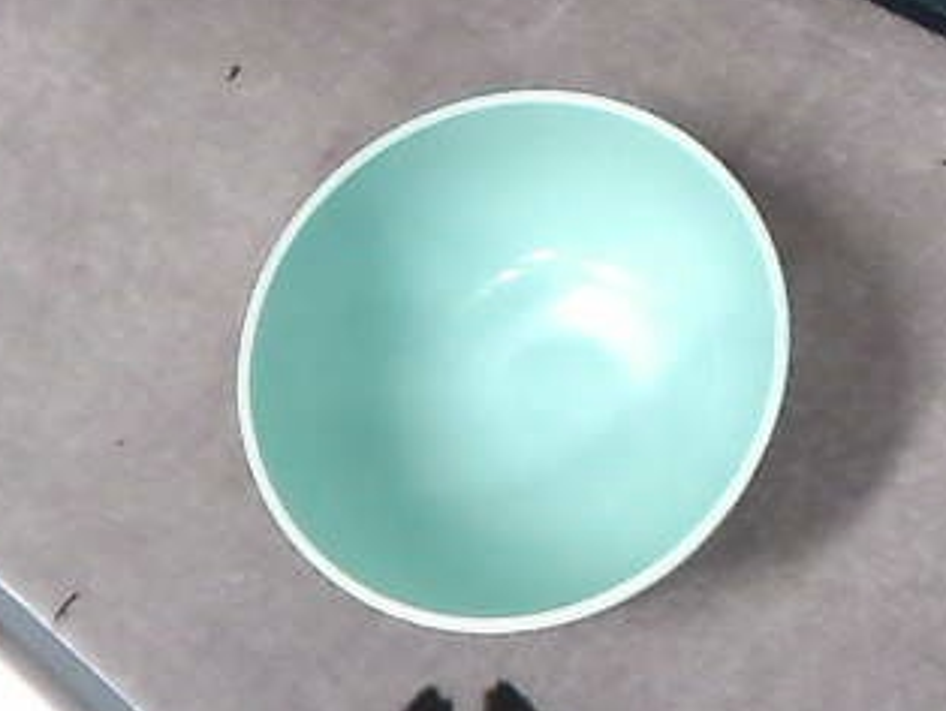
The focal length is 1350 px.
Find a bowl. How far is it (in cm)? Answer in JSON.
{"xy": [513, 363], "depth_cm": 34.4}
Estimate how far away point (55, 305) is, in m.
0.39
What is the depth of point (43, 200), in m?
0.40
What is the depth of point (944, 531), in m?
0.30
